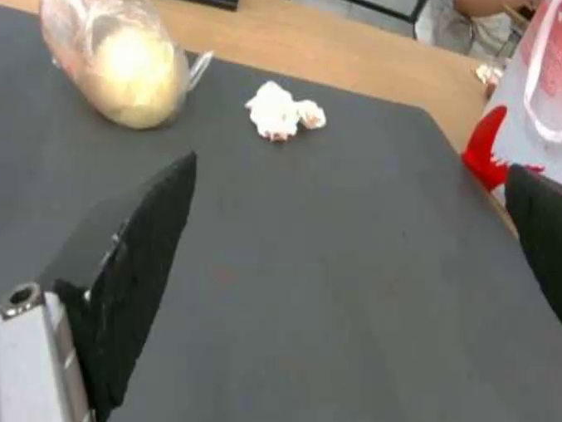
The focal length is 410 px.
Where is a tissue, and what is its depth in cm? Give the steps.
Location: (282, 113)
Edge pixels: (249, 100), (307, 129)
Size in the image = sqrt((307 - 249)^2 + (129 - 100)^2) = 65 px
Physical size ≈ 6.8 cm
Distance = focal length * physical size / size in the image = 410 * 6.8 / 65 = 42.9 cm
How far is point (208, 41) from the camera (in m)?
0.520
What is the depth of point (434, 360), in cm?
29.4
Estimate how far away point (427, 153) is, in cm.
51.5
